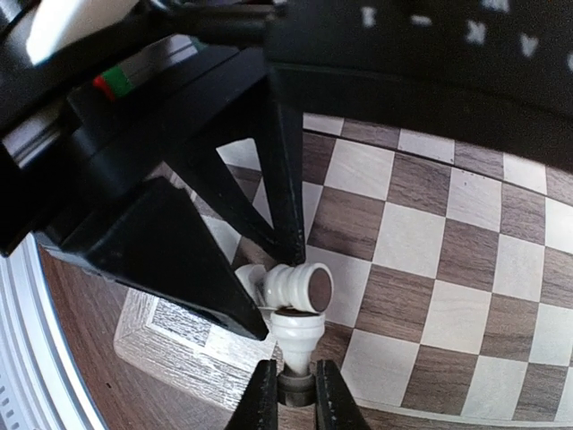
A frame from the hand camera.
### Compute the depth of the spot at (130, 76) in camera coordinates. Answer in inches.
1.8

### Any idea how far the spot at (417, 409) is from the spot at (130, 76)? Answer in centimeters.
15.1

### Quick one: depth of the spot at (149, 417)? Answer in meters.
0.138

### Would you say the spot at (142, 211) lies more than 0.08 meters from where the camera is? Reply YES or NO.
NO

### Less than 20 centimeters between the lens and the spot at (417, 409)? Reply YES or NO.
YES

